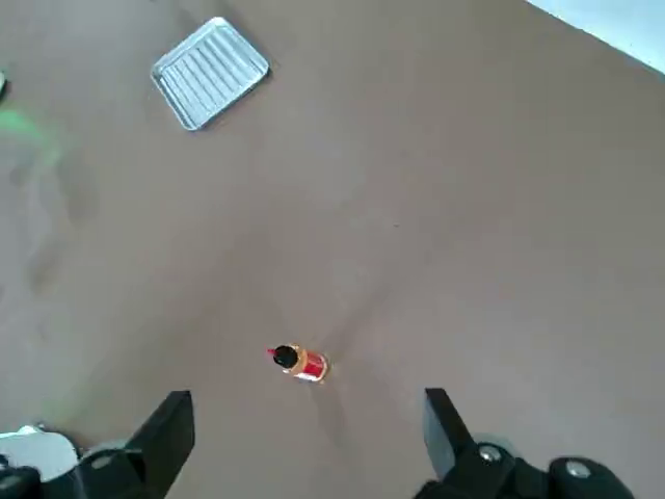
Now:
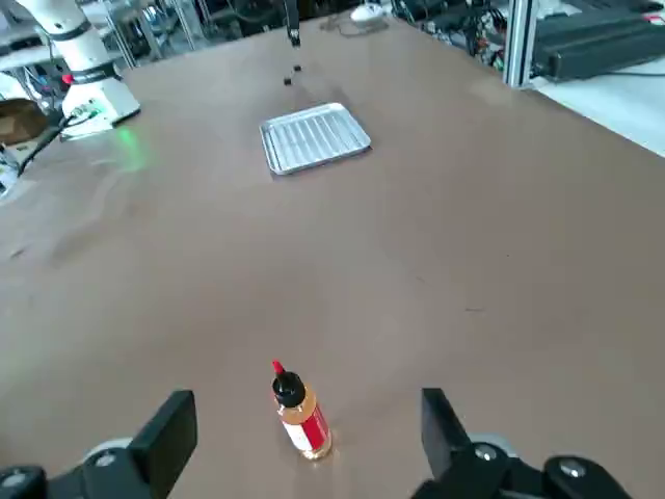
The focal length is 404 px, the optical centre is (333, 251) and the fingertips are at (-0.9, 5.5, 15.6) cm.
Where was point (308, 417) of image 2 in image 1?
[305, 364]
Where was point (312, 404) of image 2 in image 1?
[305, 356]
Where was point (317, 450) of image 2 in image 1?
[319, 375]
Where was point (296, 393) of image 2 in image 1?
[292, 358]
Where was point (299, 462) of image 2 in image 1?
[308, 385]
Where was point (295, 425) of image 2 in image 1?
[299, 373]
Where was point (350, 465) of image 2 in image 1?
[349, 375]
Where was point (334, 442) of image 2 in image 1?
[329, 362]
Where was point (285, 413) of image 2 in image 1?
[289, 371]
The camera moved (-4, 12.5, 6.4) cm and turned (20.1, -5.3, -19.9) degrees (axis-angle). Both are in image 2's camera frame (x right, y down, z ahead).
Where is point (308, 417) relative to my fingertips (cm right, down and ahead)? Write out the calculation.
Match in image 1: (305, 364)
Lens distortion: small
Corrected for the turn = (305, 364) rotated by (-20.1, 5.3, 19.9) degrees = (270, 523)
Shift in y = 523 - 417 = 106 px
Pixels from centre = 523 - 251 = 272 px
Depth = (focal length · move down - pixels from centre · move ahead) / shift = (404 · 12.5 - 272 · 6.4) / 106 = (5050 - 1740.8) / 106 = 3309.2 / 106 = 31.2 cm
Right of the camera = (x - centre x) · depth / focal length = (308 - 333) · 31.2 / 404 = -1.9 cm
Down from the camera = (y - centre y) · depth / focal length = (417 - 251) · 31.2 / 404 = 12.8 cm
From the fingertips = (right, down, depth) - fingertips = (-1.9, 12.8, 31.2) - (-0.9, 5.5, 15.6) = (-1.0, 7.3, 15.6) cm
Between the fingers? no
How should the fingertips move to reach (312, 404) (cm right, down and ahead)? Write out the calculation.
Match in image 1: (305, 356)
Lens distortion: small
Corrected for the turn = (305, 356) rotated by (-20.1, 5.3, 19.9) degrees = (274, 513)
Shift in y = 513 - 404 = 109 px
Pixels from centre = 513 - 251 = 262 px
Depth = (focal length · move down - pixels from centre · move ahead) / shift = (404 · 12.5 - 262 · 6.4) / 109 = (5050 - 1676.8) / 109 = 3373.2 / 109 = 30.9 cm
Right of the camera = (x - centre x) · depth / focal length = (312 - 333) · 30.9 / 404 = -1.6 cm
Down from the camera = (y - centre y) · depth / focal length = (404 - 251) · 30.9 / 404 = 11.7 cm
From the fingertips = (right, down, depth) - fingertips = (-1.6, 11.7, 30.9) - (-0.9, 5.5, 15.6) = (-0.7, 6.2, 15.3) cm
Between the fingers? no
